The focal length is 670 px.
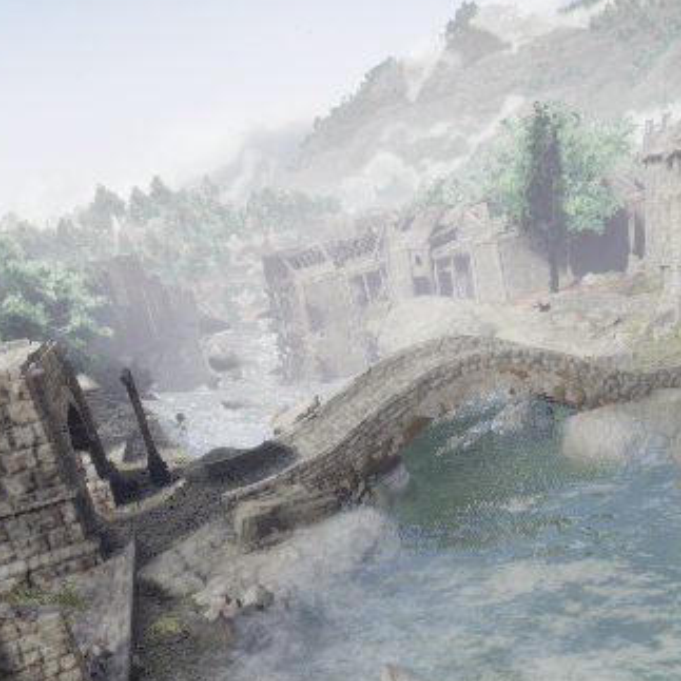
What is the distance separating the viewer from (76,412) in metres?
23.9

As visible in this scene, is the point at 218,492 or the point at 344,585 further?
the point at 218,492

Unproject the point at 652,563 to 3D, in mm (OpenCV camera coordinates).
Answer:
(8691, 6228, 17533)

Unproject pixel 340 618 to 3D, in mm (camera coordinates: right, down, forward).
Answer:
(-10, 7411, 16934)

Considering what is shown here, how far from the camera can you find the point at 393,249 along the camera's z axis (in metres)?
71.9

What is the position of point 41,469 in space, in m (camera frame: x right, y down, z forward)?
(-8.28, 3.69, 18.88)

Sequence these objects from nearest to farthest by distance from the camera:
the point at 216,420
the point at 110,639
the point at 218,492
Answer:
the point at 110,639, the point at 218,492, the point at 216,420

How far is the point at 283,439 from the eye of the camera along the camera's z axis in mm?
26781

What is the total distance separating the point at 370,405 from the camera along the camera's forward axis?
2596cm

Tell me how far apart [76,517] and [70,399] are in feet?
17.3

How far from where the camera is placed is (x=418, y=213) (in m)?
75.0

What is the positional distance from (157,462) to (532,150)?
3339 centimetres

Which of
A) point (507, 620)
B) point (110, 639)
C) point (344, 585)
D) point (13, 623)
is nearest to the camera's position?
point (13, 623)

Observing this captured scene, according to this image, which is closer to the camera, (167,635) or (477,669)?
(477,669)

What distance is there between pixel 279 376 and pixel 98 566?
3939cm

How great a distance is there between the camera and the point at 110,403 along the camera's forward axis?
5082cm

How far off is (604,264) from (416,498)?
1544 inches

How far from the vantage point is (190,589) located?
17.9m

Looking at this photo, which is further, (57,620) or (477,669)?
(477,669)

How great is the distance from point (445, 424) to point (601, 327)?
11.0 m

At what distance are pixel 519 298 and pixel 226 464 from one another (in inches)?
1460

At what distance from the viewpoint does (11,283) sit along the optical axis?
47234 millimetres

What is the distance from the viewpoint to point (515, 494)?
23727 millimetres
